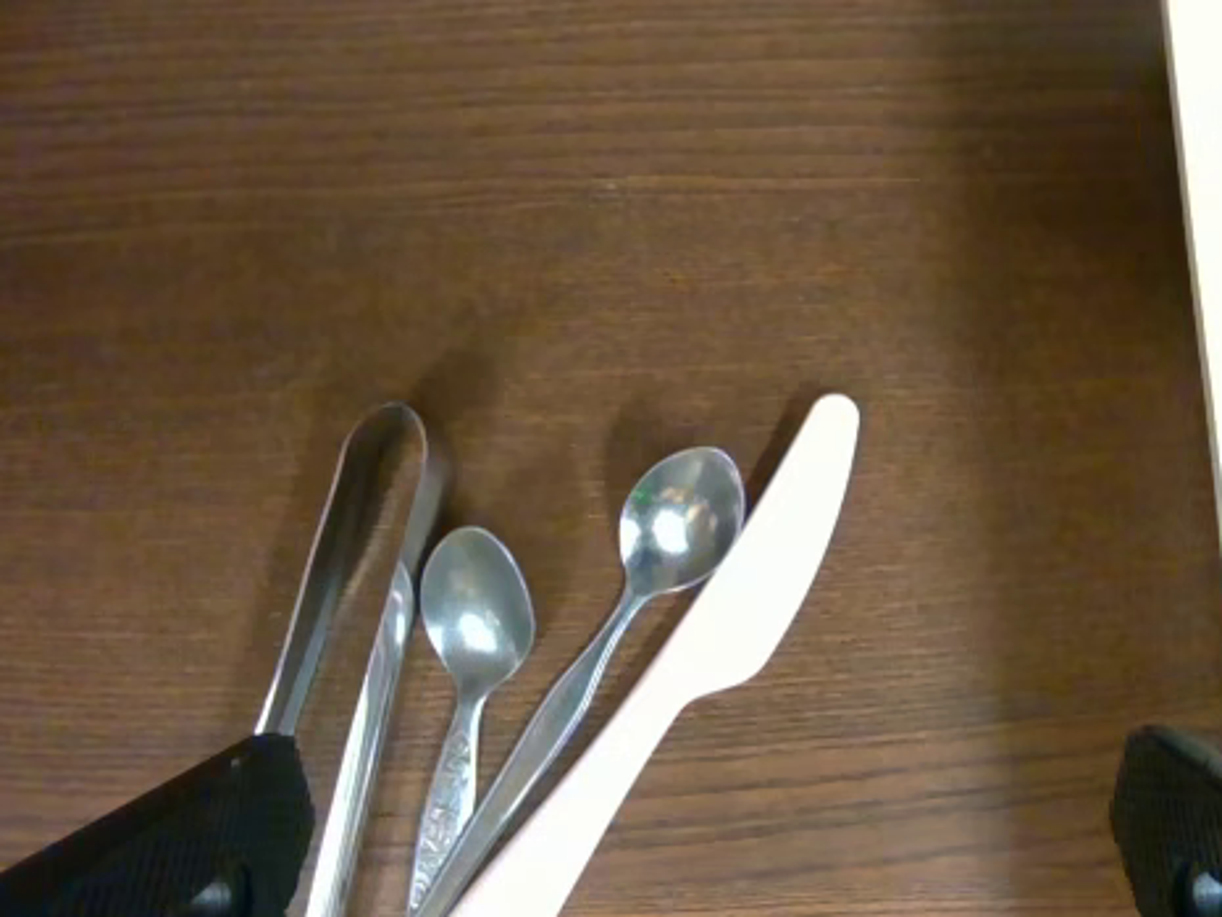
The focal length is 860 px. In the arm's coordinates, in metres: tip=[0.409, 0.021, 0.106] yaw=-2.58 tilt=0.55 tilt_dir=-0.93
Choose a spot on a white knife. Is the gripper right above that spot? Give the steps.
White knife: pixel (724, 642)
Where the gripper would land: (733, 658)
Offset right in the picture ≈ -0.002 m
Offset up in the picture ≈ 0.004 m
Picture right, in the arm's axes = (cos(yaw), sin(yaw)) = (cos(-2.58), sin(-2.58)) = (-0.846, -0.533)
Picture up, in the arm's axes = (-sin(yaw), cos(yaw)) = (0.533, -0.846)
Move = offset right × picture right + offset up × picture up = -0.002 × (-0.846, -0.533) + 0.004 × (0.533, -0.846) = (0.004, -0.002) m
Goal = tip + move = (0.409, 0.021) + (0.004, -0.002) = (0.413, 0.019) m
Length of the move = √(0.004² + (-0.002)²) = 0.004 m
Lined up (within 0.02 m)? 0.004 < 0.02, so yes
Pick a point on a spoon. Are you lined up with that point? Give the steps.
Spoon: pixel (471, 595)
Where the gripper would land: (733, 658)
Offset right in the picture ≈ -0.060 m
Offset up in the picture ≈ 0.016 m
Picture right, in the arm's axes = (cos(yaw), sin(yaw)) = (cos(-2.58), sin(-2.58)) = (-0.846, -0.533)
Picture up, in the arm's axes = (-sin(yaw), cos(yaw)) = (0.533, -0.846)
Move = offset right × picture right + offset up × picture up = -0.060 × (-0.846, -0.533) + 0.016 × (0.533, -0.846) = (0.059, 0.018) m
Goal = tip + move = (0.409, 0.021) + (0.059, 0.018) = (0.468, 0.039) m
Length of the move = √(0.059² + 0.018²) = 0.062 m
Lined up (within 0.02 m)? 0.062 ≥ 0.02, so no
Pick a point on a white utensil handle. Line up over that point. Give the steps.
White utensil handle: pixel (508, 907)
Where the gripper would land: (733, 658)
Offset right in the picture ≈ -0.053 m
Offset up in the picture ≈ -0.059 m
Picture right, in the arm's axes = (cos(yaw), sin(yaw)) = (cos(-2.58), sin(-2.58)) = (-0.846, -0.533)
Picture up, in the arm's axes = (-sin(yaw), cos(yaw)) = (0.533, -0.846)
Move = offset right × picture right + offset up × picture up = -0.053 × (-0.846, -0.533) + (-0.059) × (0.533, -0.846) = (0.013, 0.078) m
Goal = tip + move = (0.409, 0.021) + (0.013, 0.078) = (0.422, 0.099) m
Length of the move = √(0.013² + 0.078²) = 0.079 m
Lined up before moving (within 0.02 m)? 0.079 ≥ 0.02, so no
